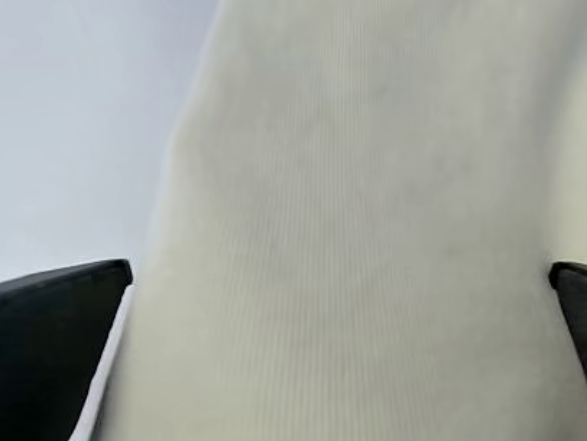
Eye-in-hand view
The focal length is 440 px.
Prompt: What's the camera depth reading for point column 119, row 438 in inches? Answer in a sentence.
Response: That's 3.2 inches.

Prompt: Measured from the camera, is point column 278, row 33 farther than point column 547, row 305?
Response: Yes.

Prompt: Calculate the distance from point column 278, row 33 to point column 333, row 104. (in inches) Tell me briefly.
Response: Looks like 1.1 inches.

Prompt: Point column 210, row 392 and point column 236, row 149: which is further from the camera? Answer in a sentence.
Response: Point column 236, row 149 is the farther one.

